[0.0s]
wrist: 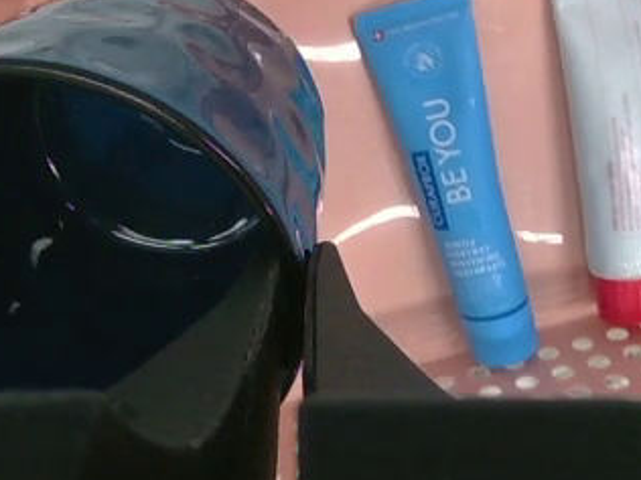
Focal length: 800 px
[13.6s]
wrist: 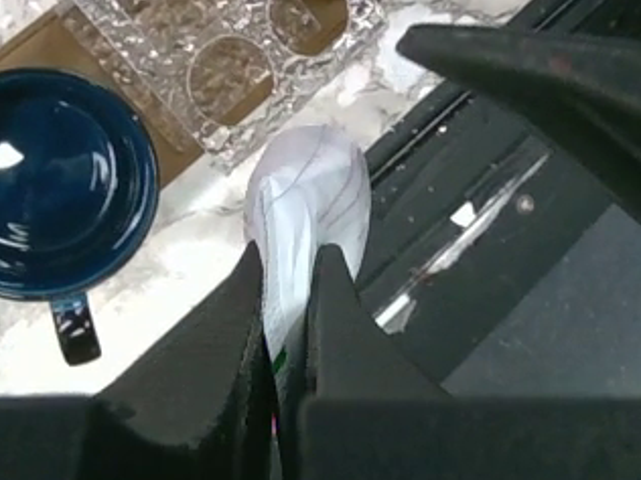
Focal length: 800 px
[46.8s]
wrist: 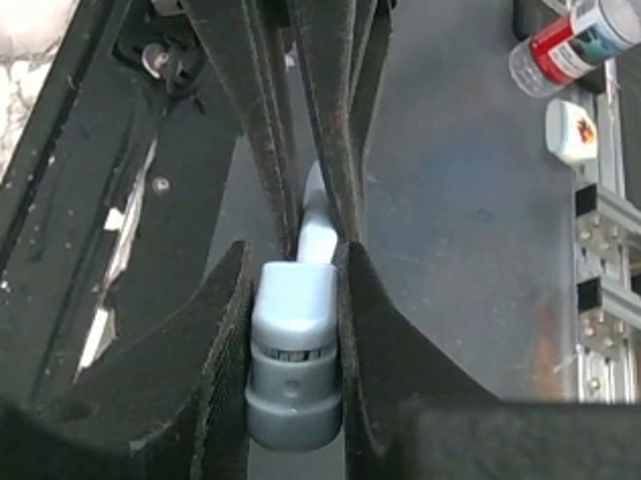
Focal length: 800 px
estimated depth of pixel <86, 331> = 48.9 centimeters.
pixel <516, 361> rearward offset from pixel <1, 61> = 19.1 centimeters.
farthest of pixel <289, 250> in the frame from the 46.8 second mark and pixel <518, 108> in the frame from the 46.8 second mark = Pixel <518, 108> in the frame from the 46.8 second mark.
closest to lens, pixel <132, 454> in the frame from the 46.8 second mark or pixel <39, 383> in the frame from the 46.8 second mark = Pixel <132, 454> in the frame from the 46.8 second mark.
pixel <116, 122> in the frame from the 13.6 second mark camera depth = 31.4 centimeters.
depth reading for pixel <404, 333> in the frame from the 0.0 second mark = 34.6 centimeters.
